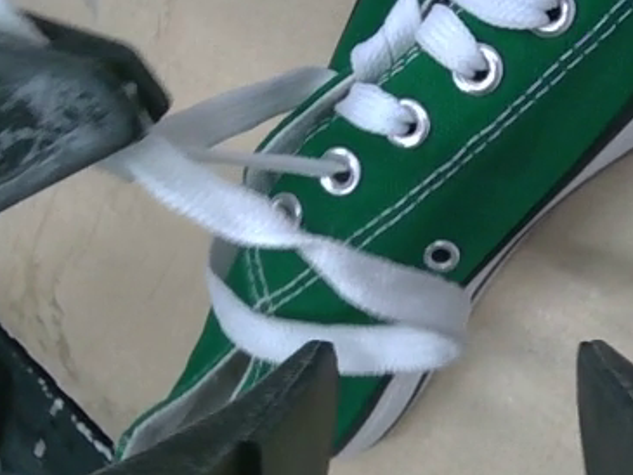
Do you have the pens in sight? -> No.
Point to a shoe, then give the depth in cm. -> (x=529, y=78), 13.9 centimetres
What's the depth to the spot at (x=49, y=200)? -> 37.1 centimetres.
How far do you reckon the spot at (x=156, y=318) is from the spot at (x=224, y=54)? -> 11.1 centimetres.
